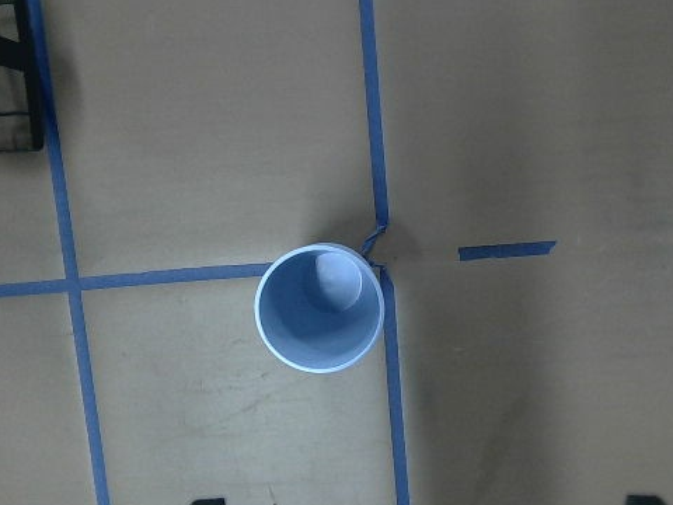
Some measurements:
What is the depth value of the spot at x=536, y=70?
0.470m
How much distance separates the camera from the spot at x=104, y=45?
0.491m
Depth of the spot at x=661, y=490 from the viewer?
0.498m
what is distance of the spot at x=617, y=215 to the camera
0.477m
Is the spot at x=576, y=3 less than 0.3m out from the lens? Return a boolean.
false
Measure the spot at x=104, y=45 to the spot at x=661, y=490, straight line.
0.549m
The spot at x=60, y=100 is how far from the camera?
0.498m
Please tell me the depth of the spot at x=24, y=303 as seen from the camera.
0.518m
